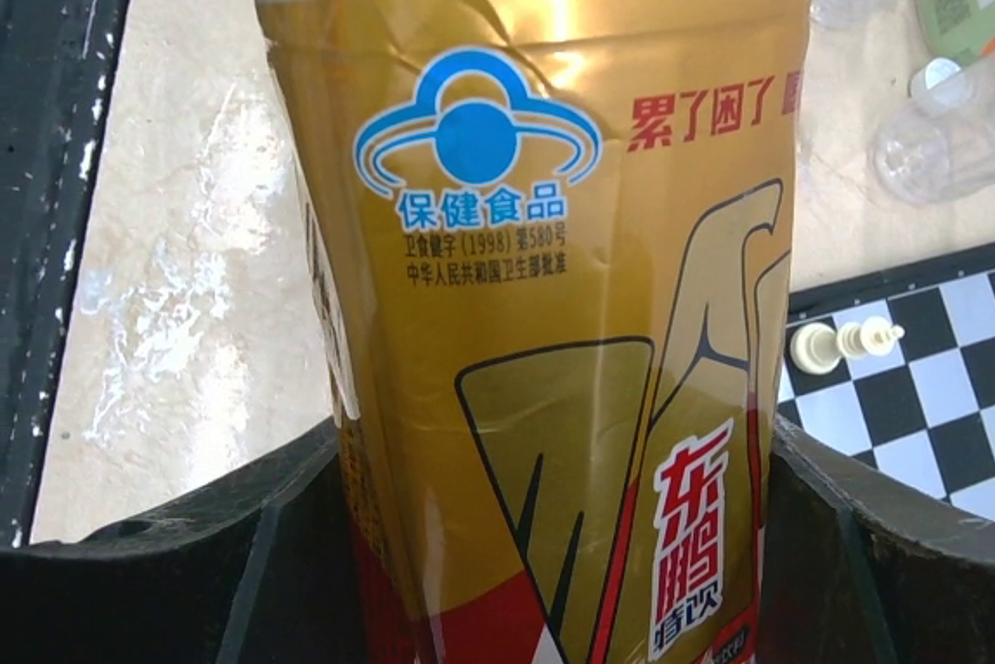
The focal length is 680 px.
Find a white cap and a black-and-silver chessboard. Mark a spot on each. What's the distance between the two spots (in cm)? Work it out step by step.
White cap: at (938, 87), depth ~ 35.8 cm
Black-and-silver chessboard: at (983, 411), depth ~ 36.5 cm
Gap in the image plane ~ 17.5 cm
Depth gap = 36.5 - 35.8 = 0.7 cm
Straight-line distance = sqrt(gap in the image plane**2 + depth gap**2) = sqrt(17.5**2 + 0.7**2) = 17.5 cm
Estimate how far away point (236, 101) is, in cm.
31.4
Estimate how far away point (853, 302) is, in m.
0.36
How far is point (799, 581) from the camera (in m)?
0.10
